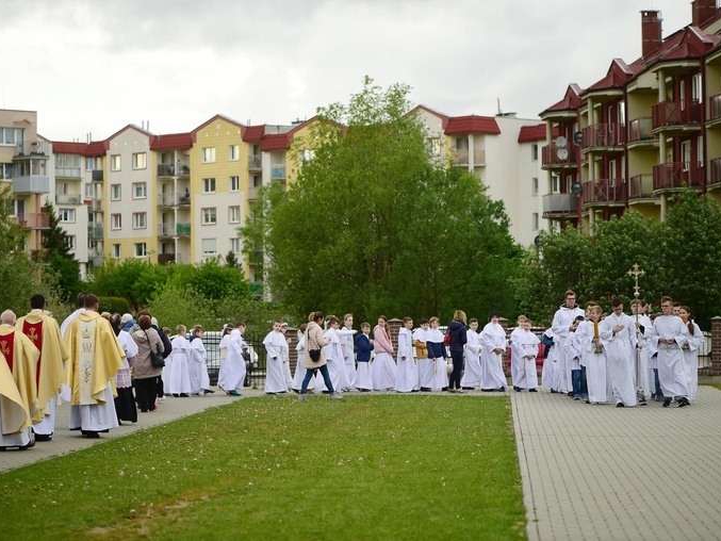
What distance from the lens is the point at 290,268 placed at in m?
59.5

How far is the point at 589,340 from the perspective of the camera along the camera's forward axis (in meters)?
26.2

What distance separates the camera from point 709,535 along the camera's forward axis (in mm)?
10054

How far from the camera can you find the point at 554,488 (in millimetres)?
12672

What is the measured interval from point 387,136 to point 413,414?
3954 cm

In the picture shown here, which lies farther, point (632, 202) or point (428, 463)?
point (632, 202)

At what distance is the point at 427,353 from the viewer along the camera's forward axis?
33.0 m

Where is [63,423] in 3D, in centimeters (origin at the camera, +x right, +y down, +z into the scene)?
(-508, 261, 2208)

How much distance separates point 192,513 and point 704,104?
4666 centimetres

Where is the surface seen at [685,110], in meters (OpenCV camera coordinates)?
(13.90, -6.86, 55.52)

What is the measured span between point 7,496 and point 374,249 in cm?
4634

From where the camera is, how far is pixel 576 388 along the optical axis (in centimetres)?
2735

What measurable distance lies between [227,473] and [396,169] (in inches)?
1774

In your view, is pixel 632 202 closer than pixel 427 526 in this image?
No

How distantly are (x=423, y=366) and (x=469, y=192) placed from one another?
2281 cm

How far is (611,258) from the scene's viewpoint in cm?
4501

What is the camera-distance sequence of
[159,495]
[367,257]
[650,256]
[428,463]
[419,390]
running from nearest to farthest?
1. [159,495]
2. [428,463]
3. [419,390]
4. [650,256]
5. [367,257]

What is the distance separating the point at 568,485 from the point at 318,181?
1841 inches

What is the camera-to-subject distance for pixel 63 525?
10.5m

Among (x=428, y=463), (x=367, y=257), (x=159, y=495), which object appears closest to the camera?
(x=159, y=495)

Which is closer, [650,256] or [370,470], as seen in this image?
[370,470]

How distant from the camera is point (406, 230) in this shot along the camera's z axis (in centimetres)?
5636

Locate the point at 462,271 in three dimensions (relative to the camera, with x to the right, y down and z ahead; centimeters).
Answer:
(436, 2, 5526)
